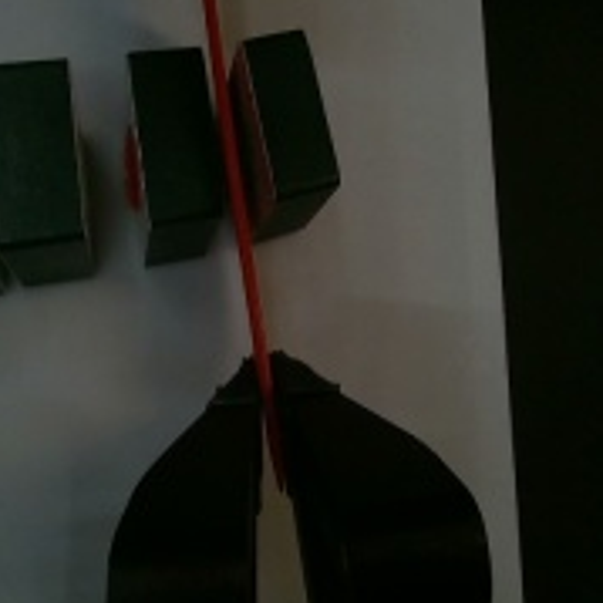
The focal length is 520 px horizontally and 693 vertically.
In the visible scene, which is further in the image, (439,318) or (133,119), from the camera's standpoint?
(439,318)

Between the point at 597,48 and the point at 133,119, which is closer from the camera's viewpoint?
the point at 133,119

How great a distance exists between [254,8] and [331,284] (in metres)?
0.074

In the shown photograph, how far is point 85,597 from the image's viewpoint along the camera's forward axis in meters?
0.137

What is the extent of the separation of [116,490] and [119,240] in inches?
2.14

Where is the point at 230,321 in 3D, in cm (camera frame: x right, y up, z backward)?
(-2.2, -0.5, -15.9)

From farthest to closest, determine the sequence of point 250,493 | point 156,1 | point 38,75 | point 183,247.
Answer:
1. point 156,1
2. point 183,247
3. point 38,75
4. point 250,493

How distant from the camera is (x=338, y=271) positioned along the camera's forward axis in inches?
6.74

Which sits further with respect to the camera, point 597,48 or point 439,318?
point 597,48

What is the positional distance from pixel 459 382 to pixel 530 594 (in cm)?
5.8

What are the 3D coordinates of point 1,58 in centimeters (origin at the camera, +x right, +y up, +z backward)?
(-8.9, 5.4, -14.7)

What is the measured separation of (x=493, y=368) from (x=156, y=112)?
0.128m

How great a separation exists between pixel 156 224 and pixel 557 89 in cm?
16.4

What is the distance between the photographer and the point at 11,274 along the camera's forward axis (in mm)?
141

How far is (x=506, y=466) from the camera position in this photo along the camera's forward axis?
181 mm

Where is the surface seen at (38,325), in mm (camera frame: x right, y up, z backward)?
(-75, -5, -142)

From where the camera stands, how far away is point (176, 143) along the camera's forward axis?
0.413 ft

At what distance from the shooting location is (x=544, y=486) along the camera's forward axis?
18.4 centimetres

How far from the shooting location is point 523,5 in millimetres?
207

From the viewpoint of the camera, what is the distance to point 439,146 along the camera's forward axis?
0.188m

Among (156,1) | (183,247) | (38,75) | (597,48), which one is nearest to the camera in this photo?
(38,75)

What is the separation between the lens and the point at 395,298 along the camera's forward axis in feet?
0.577

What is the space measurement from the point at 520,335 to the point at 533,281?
1.6cm
